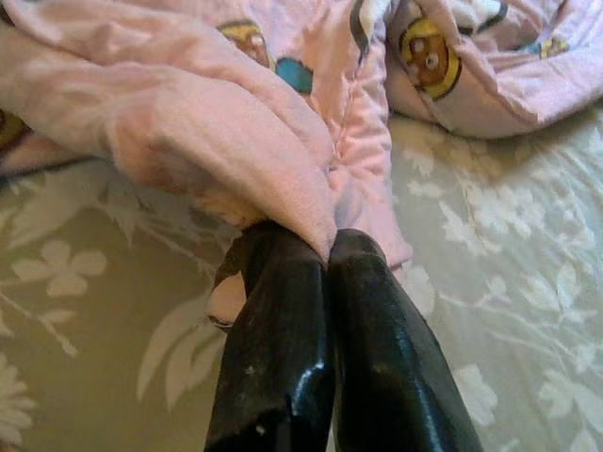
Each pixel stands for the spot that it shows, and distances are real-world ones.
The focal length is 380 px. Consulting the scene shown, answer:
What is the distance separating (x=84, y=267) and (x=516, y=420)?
1.110ft

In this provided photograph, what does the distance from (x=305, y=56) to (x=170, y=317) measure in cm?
22.4

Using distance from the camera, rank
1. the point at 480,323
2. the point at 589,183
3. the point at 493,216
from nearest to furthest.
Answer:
the point at 480,323
the point at 493,216
the point at 589,183

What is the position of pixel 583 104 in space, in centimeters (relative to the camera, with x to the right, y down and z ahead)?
(31.5, -13.1, 40.9)

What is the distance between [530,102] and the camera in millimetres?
378

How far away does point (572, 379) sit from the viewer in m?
0.31

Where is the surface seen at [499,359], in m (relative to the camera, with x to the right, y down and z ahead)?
(0.165, 0.111, 0.303)

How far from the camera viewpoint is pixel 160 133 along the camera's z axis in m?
0.08

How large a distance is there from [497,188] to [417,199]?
0.310ft

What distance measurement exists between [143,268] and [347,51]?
0.22 m

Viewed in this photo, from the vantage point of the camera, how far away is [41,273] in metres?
0.25

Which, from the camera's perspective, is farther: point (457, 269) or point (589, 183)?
point (589, 183)

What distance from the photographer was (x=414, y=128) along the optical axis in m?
0.39

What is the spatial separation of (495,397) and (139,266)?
0.940ft

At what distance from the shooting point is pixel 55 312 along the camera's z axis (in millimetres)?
248

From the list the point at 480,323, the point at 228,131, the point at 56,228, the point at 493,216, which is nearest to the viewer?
the point at 228,131

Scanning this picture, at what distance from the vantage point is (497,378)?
0.30 meters

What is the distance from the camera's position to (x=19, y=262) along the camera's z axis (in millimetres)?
252

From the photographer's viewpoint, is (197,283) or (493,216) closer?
(197,283)

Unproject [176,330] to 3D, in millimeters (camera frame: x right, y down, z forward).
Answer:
(-84, 74, 260)

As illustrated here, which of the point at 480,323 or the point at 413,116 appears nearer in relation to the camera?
the point at 480,323

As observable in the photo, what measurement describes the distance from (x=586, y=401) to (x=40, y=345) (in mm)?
412

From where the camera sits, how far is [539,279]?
344 mm
